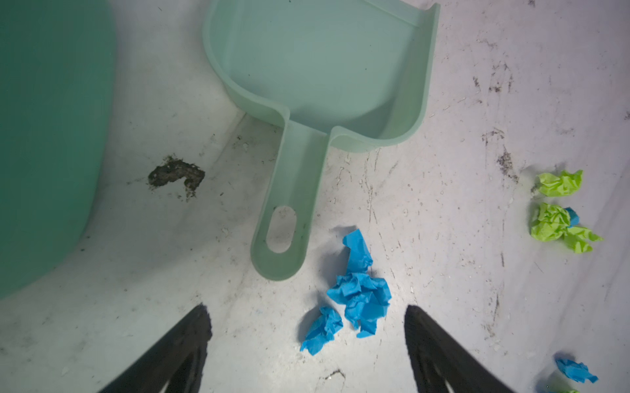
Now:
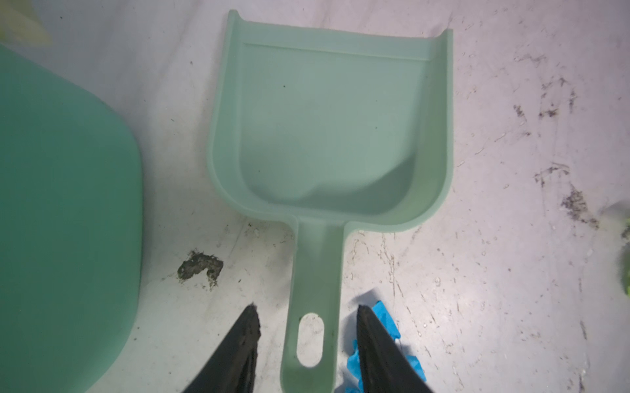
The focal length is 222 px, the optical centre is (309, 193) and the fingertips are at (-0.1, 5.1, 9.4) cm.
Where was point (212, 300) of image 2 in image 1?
[188, 212]
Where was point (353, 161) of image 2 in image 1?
[343, 94]
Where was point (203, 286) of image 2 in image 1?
[179, 196]
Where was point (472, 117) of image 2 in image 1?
[443, 78]
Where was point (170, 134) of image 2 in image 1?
[155, 24]
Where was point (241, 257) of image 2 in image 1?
[226, 169]
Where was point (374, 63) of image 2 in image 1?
[373, 15]
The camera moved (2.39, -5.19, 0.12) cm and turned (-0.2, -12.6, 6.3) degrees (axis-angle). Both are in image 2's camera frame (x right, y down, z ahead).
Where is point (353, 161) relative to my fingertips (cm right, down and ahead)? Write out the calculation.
Match in image 1: (343, 94)
Lens distortion: small
Corrected for the turn = (343, 94) rotated by (0.2, 12.6, -6.3) degrees = (383, 81)
Disparity in y = 81 - 161 = -80 px
Pixels from centre = 81 - 193 = -112 px
Depth = (focal length * move down - pixels from centre * move ahead) / disparity = (222 * (-5.19) - (-112) * 0.12) / (-80) = (-1152.18 - (-13.44)) / (-80) = -1138.74 / (-80) = 14.2 cm
Right of the camera = (x - centre x) * depth / focal length = (353 - 309) * 14.2 / 222 = 2.8 cm
Down from the camera = (y - centre y) * depth / focal length = (161 - 193) * 14.2 / 222 = -2.0 cm
From the fingertips = (right, down, depth) - fingertips = (2.8, -2.0, 14.2) - (-0.1, 5.1, 9.4) = (2.9, -7.1, 4.8) cm
If I closed now, would that point be between the fingertips? no
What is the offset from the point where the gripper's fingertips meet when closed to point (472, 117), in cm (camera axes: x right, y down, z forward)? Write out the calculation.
Match in image 1: (443, 78)
Lens distortion: small
Corrected for the turn = (443, 78) rotated by (0.2, 12.6, -6.3) degrees = (504, 37)
Disparity in y = 37 - 117 = -80 px
Pixels from centre = 37 - 193 = -156 px
Depth = (focal length * move down - pixels from centre * move ahead) / disparity = (222 * (-5.19) - (-156) * 0.12) / (-80) = (-1152.18 - (-18.72)) / (-80) = -1133.46 / (-80) = 14.2 cm
Right of the camera: about 10.5 cm
Down from the camera: about -4.5 cm
From the fingertips = (right, down, depth) - fingertips = (10.5, -4.5, 14.2) - (-0.1, 5.1, 9.4) = (10.6, -9.6, 4.8) cm
If I closed now, would that point be between the fingertips? no
